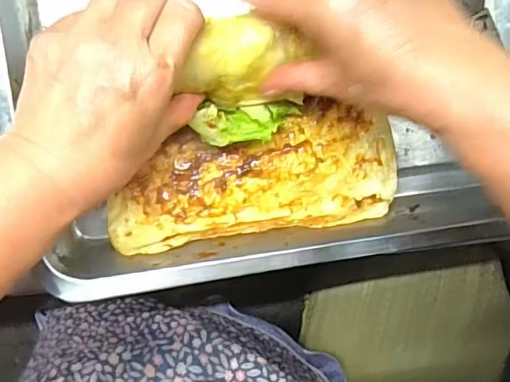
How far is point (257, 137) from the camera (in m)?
0.314
